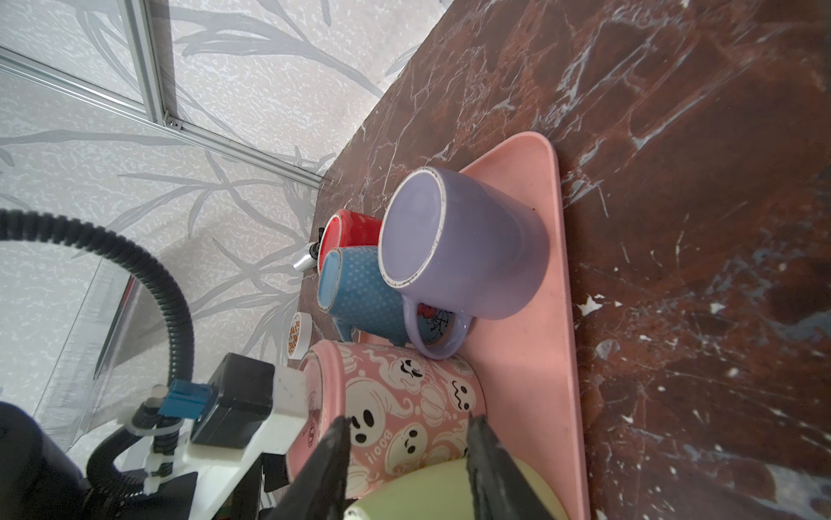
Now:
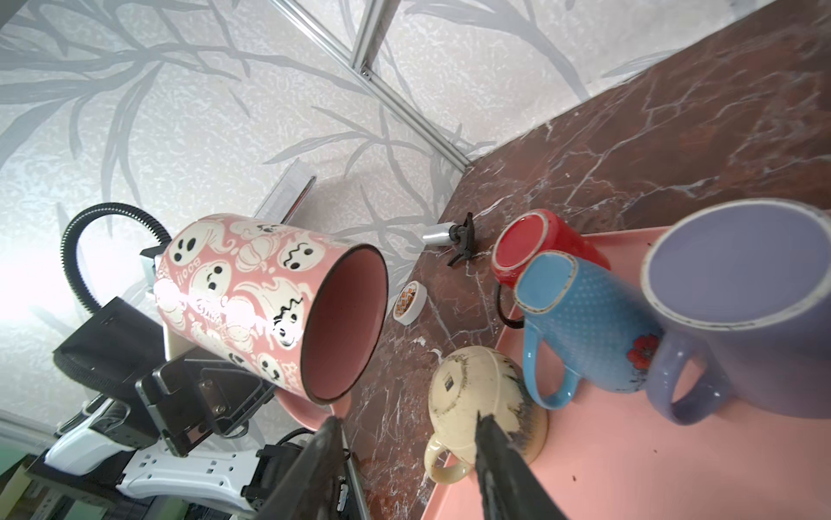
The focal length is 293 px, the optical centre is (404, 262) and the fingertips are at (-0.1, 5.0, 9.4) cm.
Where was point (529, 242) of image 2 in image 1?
[333, 243]
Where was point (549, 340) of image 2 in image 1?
[356, 326]
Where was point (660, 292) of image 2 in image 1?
[388, 261]
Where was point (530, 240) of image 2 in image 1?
[334, 241]
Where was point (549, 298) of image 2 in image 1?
[331, 293]
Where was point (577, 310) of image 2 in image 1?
[354, 294]
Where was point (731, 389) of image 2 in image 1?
[467, 315]
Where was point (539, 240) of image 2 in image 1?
[338, 238]
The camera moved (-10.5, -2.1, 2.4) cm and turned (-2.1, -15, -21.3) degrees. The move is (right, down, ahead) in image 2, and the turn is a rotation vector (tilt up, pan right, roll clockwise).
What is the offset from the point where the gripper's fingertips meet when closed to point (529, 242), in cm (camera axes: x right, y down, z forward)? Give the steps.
Same point in image 1: (333, 243)
Lens distortion: small
With the camera's turn undone = (333, 243) rotated by (2.1, 15, 21.3) degrees = (423, 223)
Parallax in x = 423 − 529 = -106 px
Pixels from centre = 423 − 404 = 19 px
Depth = (focal length × move right − pixels from centre × move ahead) / parallax = (293 × (-10.5) − 19 × 2.4) / (-106) = (-3076.5 − 45.6) / (-106) = -3122.1 / (-106) = 29.5 cm
Right of the camera = (x − centre x) × depth / focal length = (529 − 404) × 29.5 / 293 = 12.6 cm
Down from the camera = (y − centre y) × depth / focal length = (242 − 262) × 29.5 / 293 = -2.0 cm
From the fingertips = (right, down, depth) − fingertips = (12.6, -2.0, 29.5) − (-0.1, 5.0, 9.4) = (12.7, -7.0, 20.1) cm
Would closing now pinch that exact spot? no
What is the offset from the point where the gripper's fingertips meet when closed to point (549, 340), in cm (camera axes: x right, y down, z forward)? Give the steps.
Same point in image 1: (356, 326)
Lens distortion: small
With the camera's turn undone = (356, 326) rotated by (2.1, 15, 21.3) degrees = (414, 307)
Parallax in x = 414 − 549 = -135 px
Pixels from centre = 414 − 404 = 10 px
Depth = (focal length × move right − pixels from centre × move ahead) / parallax = (293 × (-10.5) − 10 × 2.4) / (-135) = (-3076.5 − 24) / (-135) = -3100.5 / (-135) = 23.0 cm
Right of the camera ≈ 11.4 cm
Down from the camera ≈ 5.8 cm
From the fingertips = (right, down, depth) − fingertips = (11.4, 5.8, 23.0) − (-0.1, 5.0, 9.4) = (11.5, 0.8, 13.6) cm
Would closing now pinch that exact spot? no
